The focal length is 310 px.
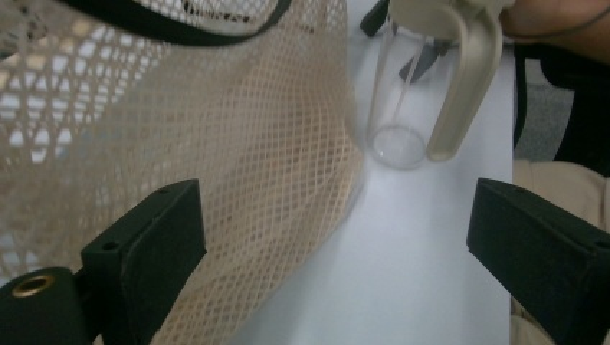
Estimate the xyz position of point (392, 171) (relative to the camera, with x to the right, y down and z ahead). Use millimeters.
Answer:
(72, 0, 254)

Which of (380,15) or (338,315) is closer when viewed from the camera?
(338,315)

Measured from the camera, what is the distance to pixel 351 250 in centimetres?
21.3

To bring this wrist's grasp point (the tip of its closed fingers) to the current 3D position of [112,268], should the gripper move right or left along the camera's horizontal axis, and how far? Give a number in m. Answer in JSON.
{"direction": "left", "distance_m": 0.047}

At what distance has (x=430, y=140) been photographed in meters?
0.182

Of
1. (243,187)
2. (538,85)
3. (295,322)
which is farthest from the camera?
(538,85)

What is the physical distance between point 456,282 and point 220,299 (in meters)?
0.149

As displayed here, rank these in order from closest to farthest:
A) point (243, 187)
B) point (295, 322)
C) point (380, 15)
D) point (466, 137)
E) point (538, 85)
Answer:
point (295, 322) < point (243, 187) < point (466, 137) < point (380, 15) < point (538, 85)

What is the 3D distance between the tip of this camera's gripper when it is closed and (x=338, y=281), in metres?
0.110

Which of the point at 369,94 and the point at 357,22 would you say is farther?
the point at 357,22

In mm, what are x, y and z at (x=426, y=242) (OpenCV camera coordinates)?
(86, 49, 216)

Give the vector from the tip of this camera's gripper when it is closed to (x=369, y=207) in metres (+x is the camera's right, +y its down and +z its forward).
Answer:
(0.038, 0.020, 0.121)

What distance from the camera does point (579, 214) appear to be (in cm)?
30.3

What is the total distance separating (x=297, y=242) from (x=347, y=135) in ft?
0.328

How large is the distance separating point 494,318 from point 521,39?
0.287 meters

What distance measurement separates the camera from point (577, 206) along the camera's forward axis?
1.014 feet

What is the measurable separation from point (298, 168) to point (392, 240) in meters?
0.087

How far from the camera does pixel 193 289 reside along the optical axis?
19.1 centimetres

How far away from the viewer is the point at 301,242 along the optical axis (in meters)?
0.213

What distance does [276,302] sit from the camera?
193 millimetres

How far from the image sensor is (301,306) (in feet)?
0.628

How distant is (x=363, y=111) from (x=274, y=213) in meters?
0.140

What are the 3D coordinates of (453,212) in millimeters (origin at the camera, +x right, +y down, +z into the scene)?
(112, 30, 230)

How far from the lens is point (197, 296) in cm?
18.8

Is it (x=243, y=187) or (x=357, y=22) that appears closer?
(x=243, y=187)

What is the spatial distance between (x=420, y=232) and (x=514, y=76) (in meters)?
0.232

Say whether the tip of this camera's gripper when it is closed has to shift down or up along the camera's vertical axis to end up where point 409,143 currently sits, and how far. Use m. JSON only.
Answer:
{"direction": "up", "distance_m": 0.032}
